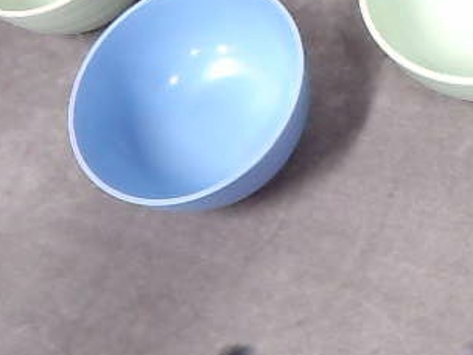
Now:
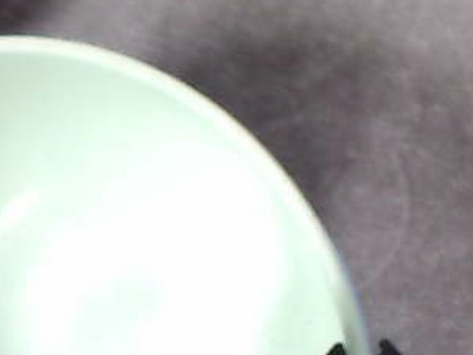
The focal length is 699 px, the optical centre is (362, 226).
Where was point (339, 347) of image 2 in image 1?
on the gripper
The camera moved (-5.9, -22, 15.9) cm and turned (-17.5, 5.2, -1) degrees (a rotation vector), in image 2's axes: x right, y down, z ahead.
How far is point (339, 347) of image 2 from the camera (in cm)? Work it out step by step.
In image 1: it moves with the camera, so can't triangulate
Depth by eye ≈ 12.8 cm
